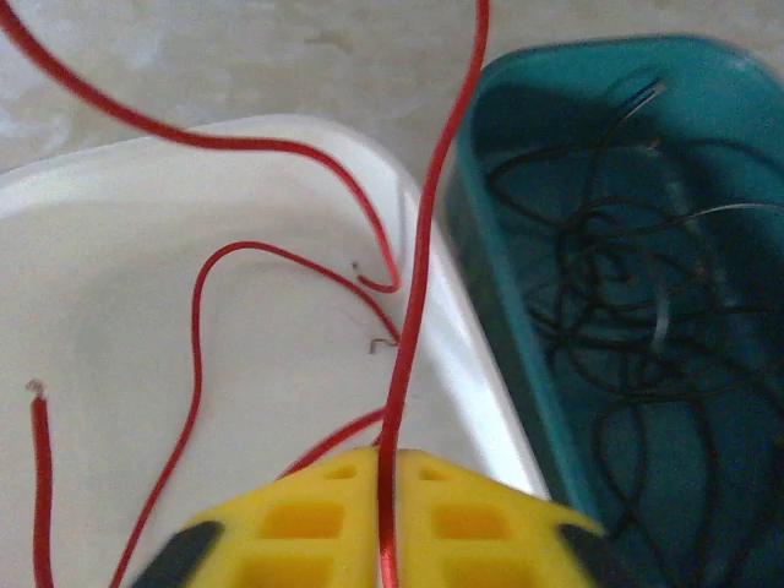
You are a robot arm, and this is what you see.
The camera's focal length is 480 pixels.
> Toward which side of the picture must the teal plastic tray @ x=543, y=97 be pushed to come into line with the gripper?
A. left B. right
A. left
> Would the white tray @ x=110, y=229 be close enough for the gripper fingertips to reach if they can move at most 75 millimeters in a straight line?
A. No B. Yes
A. No
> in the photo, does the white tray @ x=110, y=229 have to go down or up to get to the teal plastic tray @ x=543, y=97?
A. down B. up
B. up
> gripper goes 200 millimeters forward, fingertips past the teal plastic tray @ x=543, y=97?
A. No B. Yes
B. Yes
